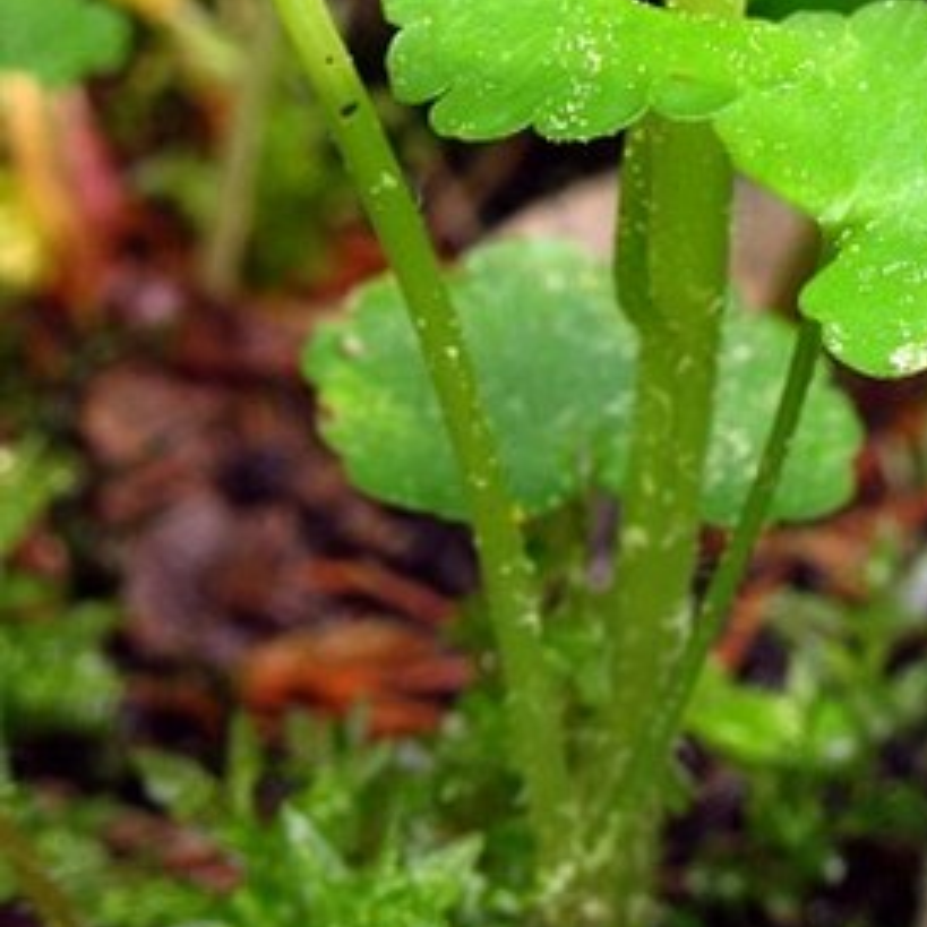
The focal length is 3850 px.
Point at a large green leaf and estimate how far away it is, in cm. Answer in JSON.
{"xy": [551, 392], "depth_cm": 24.1}
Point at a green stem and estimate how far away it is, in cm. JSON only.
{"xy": [718, 589], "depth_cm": 20.2}
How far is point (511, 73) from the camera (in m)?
0.188
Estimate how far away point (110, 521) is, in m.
0.307
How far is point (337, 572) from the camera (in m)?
0.308
